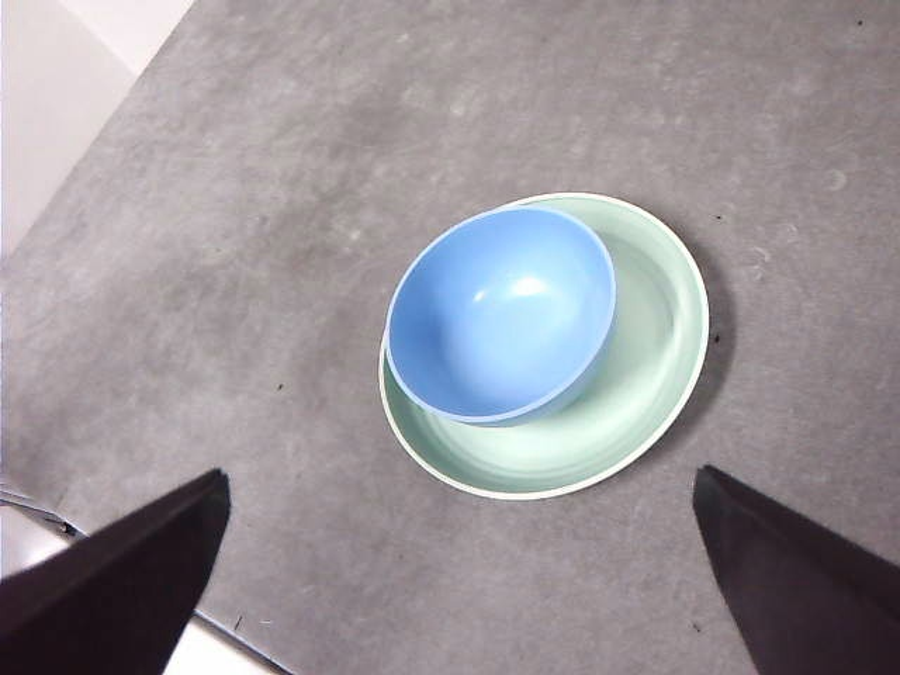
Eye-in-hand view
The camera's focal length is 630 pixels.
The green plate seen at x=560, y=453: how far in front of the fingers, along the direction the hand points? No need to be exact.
20 cm

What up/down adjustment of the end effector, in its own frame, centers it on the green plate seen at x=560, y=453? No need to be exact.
down: 12 cm

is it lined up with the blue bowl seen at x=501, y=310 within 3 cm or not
nope

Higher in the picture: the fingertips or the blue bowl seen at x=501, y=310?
the blue bowl seen at x=501, y=310

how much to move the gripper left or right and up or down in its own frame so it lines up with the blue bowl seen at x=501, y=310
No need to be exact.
right: 3 cm, then down: 6 cm

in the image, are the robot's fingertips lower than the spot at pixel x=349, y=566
nope

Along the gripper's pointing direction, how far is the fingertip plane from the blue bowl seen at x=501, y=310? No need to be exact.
29 cm

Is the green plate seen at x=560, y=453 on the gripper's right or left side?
right

